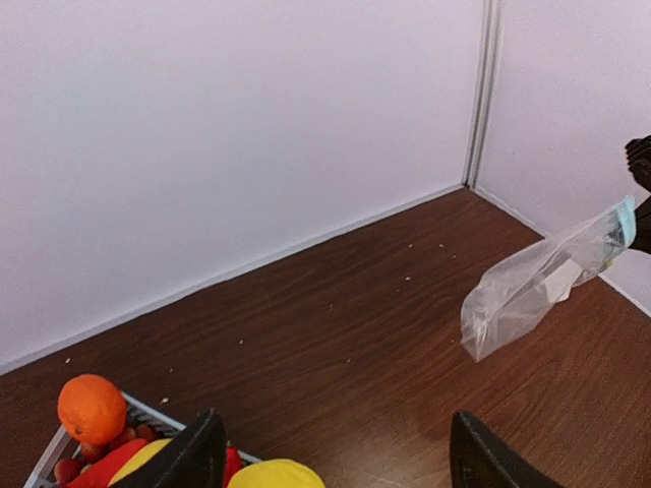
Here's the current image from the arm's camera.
Input: Determine if the end effector, advanced 4 centimetres along its pointing direction, would still be short of the orange. Return a boolean.
Output: true
Input: Gripper-to-orange alignment offset, please.
Output: left by 23.3 centimetres / down by 14.9 centimetres
